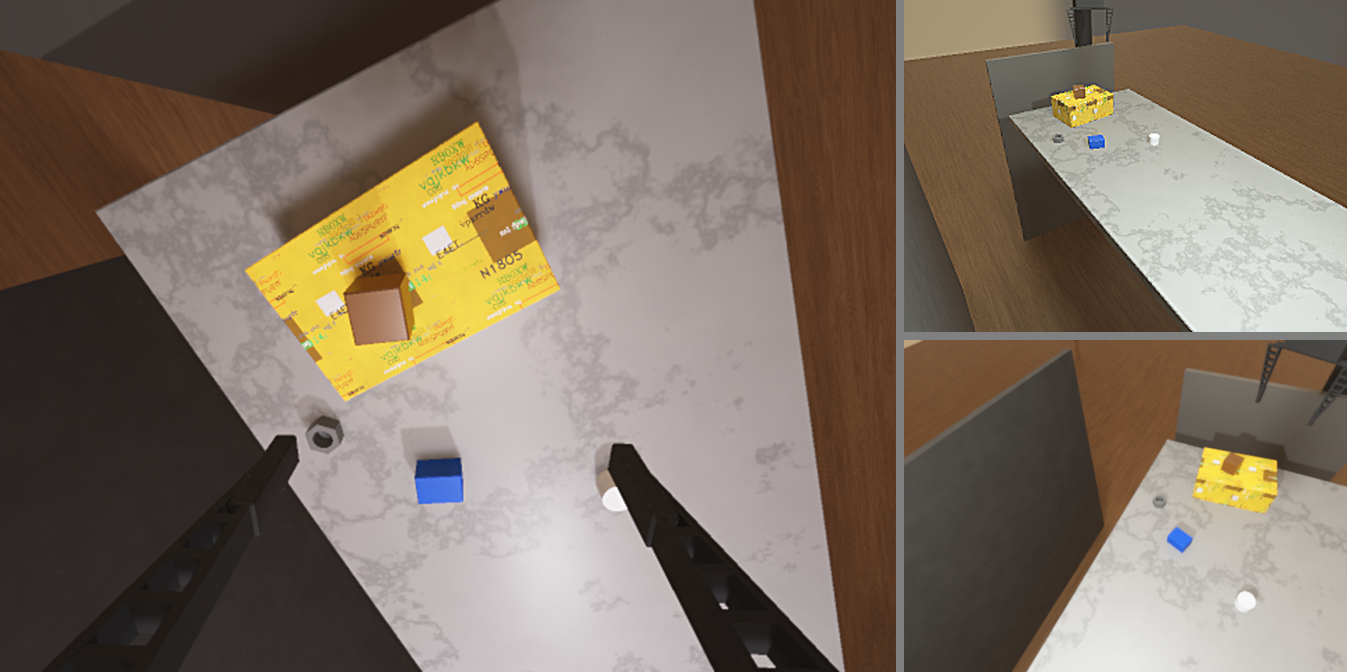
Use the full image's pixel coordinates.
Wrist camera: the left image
L/R offset from the gripper to the cube at (379, 310): 0.049 metres left
the cube at (379, 310) up/down offset (gripper frame): 0.002 metres up
horizontal and vertical TCP correction for the cylinder: 0.159 metres right; 0.222 metres down
the nut depth along approach from fingertips: 0.260 metres
the block at (438, 480) side relative to gripper (left/right): left
the nut horizontal side vs hand: left
